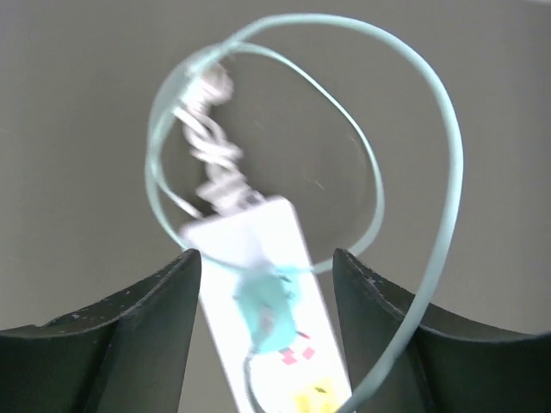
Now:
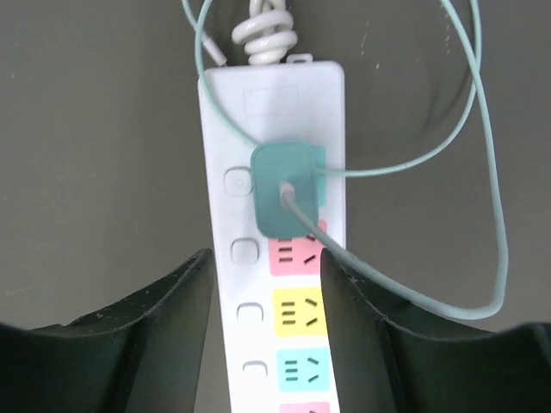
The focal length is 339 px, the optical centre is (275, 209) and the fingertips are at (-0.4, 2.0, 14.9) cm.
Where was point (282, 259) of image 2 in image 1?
[287, 363]
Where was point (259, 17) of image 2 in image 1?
[217, 178]
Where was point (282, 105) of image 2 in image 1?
[253, 238]
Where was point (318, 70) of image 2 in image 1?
[274, 207]
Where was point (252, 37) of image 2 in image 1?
[213, 191]
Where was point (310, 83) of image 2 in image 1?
[270, 218]
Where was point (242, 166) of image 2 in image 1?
[231, 293]
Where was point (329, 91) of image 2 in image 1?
[286, 220]
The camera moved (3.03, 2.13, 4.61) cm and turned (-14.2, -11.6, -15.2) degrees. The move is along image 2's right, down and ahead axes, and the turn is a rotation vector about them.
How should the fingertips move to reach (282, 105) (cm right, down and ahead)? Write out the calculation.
Same point in image 1: (253, 238)
Lens distortion: small
Without the rotation = (253, 238) rotated by (14.2, 11.6, 15.2) degrees = (326, 156)
Disparity in y = 156 - 105 = 51 px
Pixels from centre = 156 - 209 = -53 px
Depth = (focal length * move down - pixels from centre * move ahead) / disparity = (339 * 2.13 - (-53) * 4.61) / 51 = (722.07 - (-244.33)) / 51 = 966.4 / 51 = 18.9 cm
Right of the camera = (x - centre x) * depth / focal length = (282 - 275) * 18.9 / 339 = 0.4 cm
Down from the camera = (y - centre y) * depth / focal length = (105 - 209) * 18.9 / 339 = -5.8 cm
From the fingertips = (right, down, depth) - fingertips = (0.4, -5.8, 18.9) - (-0.4, 2.0, 14.9) = (0.8, -7.8, 4.0) cm
Between the fingers? no
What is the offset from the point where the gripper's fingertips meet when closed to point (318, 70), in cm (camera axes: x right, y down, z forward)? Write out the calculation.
Same point in image 1: (274, 207)
Lens distortion: small
Without the rotation = (274, 207) rotated by (14.2, 11.6, 15.2) degrees = (356, 130)
Disparity in y = 130 - 70 = 60 px
Pixels from centre = 130 - 209 = -79 px
Depth = (focal length * move down - pixels from centre * move ahead) / disparity = (339 * 2.13 - (-79) * 4.61) / 60 = (722.07 - (-364.19)) / 60 = 1086.26 / 60 = 18.1 cm
Right of the camera = (x - centre x) * depth / focal length = (318 - 275) * 18.1 / 339 = 2.3 cm
Down from the camera = (y - centre y) * depth / focal length = (70 - 209) * 18.1 / 339 = -7.4 cm
From the fingertips = (right, down, depth) - fingertips = (2.3, -7.4, 18.1) - (-0.4, 2.0, 14.9) = (2.7, -9.4, 3.2) cm
Between the fingers? no
